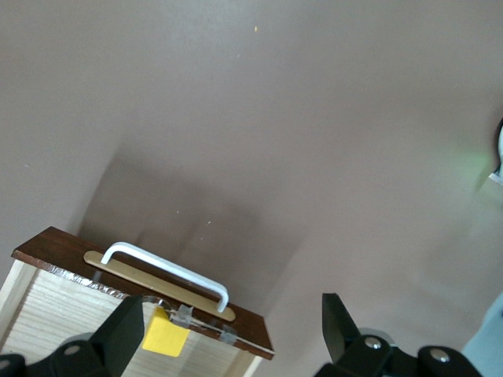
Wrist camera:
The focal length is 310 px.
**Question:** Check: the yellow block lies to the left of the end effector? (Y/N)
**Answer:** Y.

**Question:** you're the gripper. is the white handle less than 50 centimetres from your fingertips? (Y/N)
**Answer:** Y.

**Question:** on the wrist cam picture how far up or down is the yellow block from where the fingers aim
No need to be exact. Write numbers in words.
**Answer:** Down: fifteen centimetres.

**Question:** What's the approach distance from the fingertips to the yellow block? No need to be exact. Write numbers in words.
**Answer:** Nineteen centimetres.

